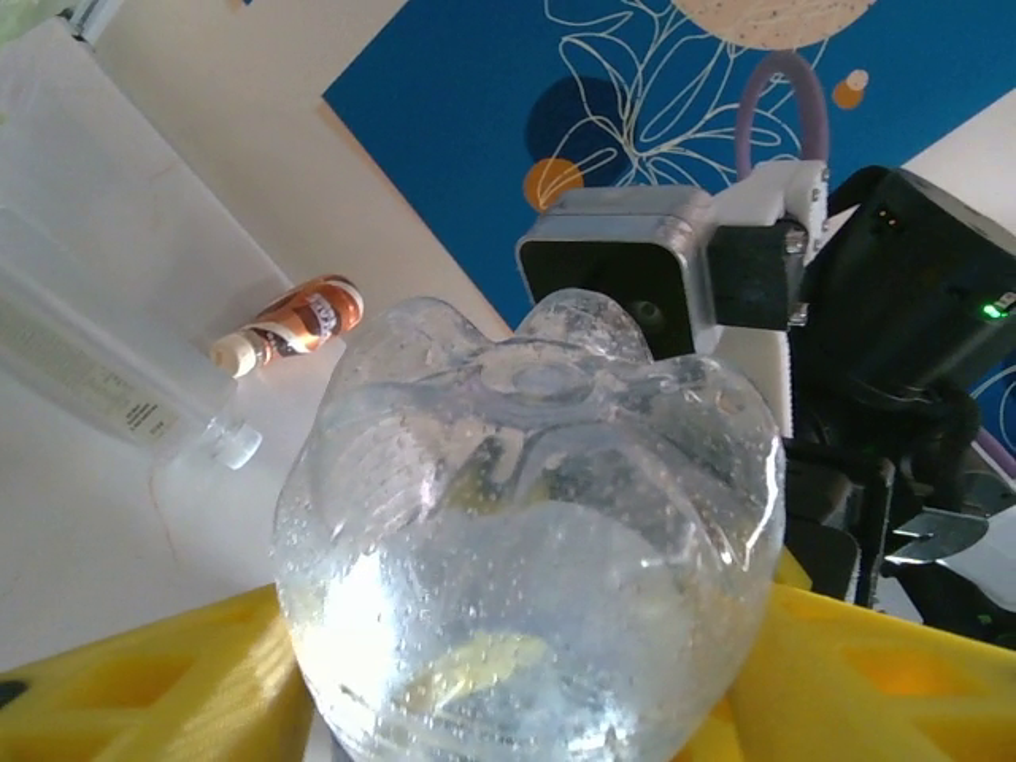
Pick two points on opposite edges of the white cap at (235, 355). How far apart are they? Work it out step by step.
Real span ≈ 3.2 cm
Endpoints: (220, 340), (250, 370)
Span in the image = √((250 - 220)² + (370 - 340)²) = 42 px
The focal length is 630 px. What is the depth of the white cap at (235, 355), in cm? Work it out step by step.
Depth = focal length · real span / span in the image = 630 · 3.2 / 42 = 48.0 cm
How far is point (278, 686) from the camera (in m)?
0.078
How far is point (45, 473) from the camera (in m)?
0.348
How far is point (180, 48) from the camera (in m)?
0.660
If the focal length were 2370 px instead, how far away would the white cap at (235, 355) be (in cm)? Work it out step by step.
Depth = focal length · real span / span in the image = 2370 · 3.2 / 42 = 180.6 cm
